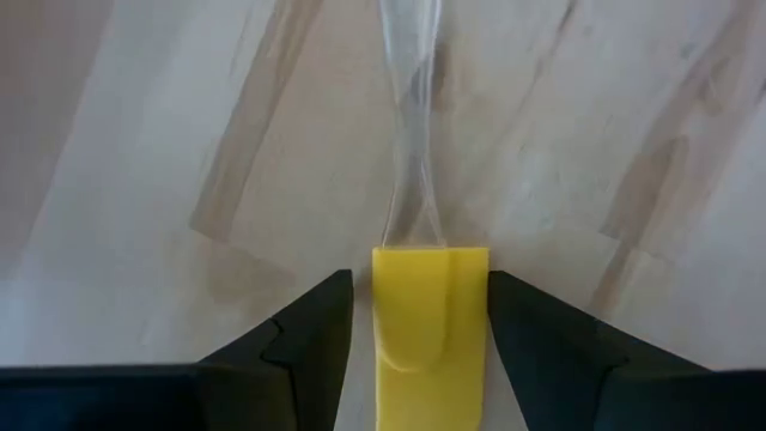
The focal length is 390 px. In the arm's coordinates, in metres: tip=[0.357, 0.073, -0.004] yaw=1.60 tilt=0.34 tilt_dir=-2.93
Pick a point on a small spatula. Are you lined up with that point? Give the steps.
Small spatula: pixel (430, 314)
Spot straight below the gripper: (422, 286)
Error right in the image ≈ 0.002 m
Error up in the image ≈ -0.004 m
Image right, in the arm's axes = (cos(yaw), sin(yaw)) = (cos(1.60), sin(1.60)) = (-0.029, 1.000)
Image up, in the arm's axes = (-sin(yaw), cos(yaw)) = (-1.000, -0.029)
Move = error right * image right + error up * image up = 0.002 * (-0.029, 1.000) + (-0.004) * (-1.000, -0.029) = (0.004, 0.002) m
New position = tip + move = (0.357, 0.073) + (0.004, 0.002) = (0.361, 0.075) m
Length of the move = sqrt(0.004^2 + 0.002^2) = 0.004 m
Lined up (within 0.02 m)? 0.004 < 0.02, so yes
